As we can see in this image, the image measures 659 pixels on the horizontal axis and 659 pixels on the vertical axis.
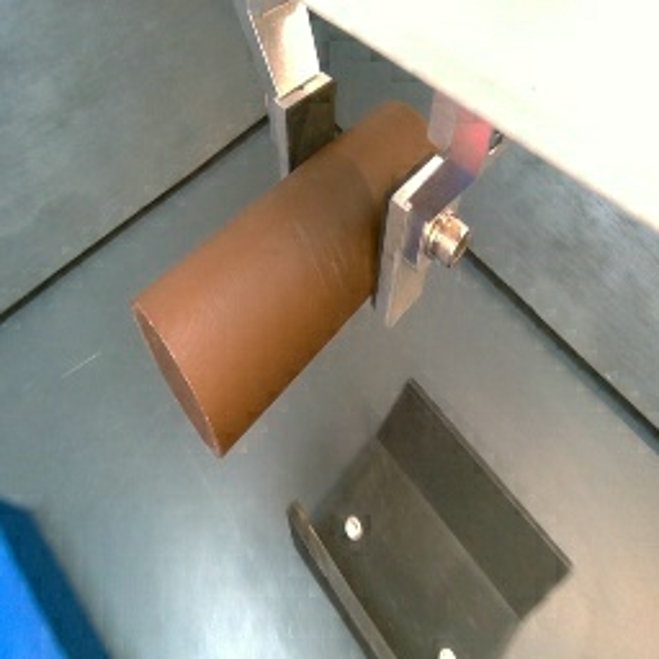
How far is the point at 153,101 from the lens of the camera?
34.7 centimetres

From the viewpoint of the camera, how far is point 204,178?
37.9cm

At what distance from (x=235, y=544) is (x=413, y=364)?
0.159 m

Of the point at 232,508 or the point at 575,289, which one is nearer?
the point at 232,508

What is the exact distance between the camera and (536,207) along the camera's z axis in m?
0.313

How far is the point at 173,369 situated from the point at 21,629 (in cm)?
16.8

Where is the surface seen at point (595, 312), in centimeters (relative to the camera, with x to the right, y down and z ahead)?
(20.3, -1.1, 29.6)

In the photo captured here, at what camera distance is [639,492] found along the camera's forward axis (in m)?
0.273

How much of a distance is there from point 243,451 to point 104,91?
249mm

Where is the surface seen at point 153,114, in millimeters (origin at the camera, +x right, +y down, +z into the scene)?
(-147, -142, 348)

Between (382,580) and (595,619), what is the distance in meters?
0.131

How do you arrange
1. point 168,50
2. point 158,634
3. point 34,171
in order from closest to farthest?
point 158,634, point 34,171, point 168,50

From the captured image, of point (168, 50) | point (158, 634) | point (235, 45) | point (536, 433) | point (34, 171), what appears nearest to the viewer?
point (158, 634)

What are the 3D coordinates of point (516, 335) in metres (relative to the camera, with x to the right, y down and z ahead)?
(0.155, 0.002, 0.319)

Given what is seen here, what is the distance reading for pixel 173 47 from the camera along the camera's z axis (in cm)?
34.9

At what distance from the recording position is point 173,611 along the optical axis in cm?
24.1

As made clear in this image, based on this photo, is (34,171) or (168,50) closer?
(34,171)

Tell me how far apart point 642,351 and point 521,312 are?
8.1 centimetres

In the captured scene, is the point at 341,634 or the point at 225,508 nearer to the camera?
the point at 341,634

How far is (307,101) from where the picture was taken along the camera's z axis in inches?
5.44

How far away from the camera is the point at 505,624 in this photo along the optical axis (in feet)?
0.771

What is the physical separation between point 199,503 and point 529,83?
0.259 metres

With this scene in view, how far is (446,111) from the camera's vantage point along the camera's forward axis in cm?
10.8
